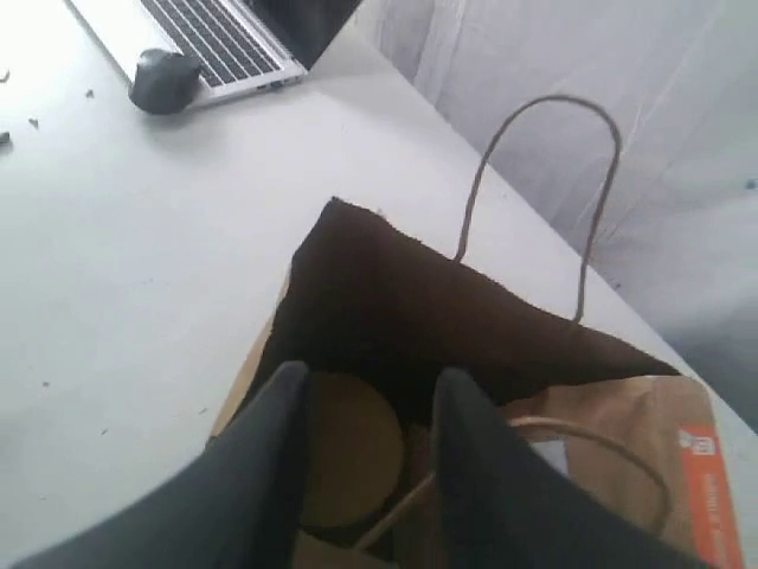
Going by the hand-eye camera, the hand must shift toward the pouch at (640, 433) down.
Taken left-right from the claw, the pouch at (640, 433) is located 0.126m to the right.
Depth-wise, along the approach, the pouch at (640, 433) lies in front of the fingers by 0.129m.
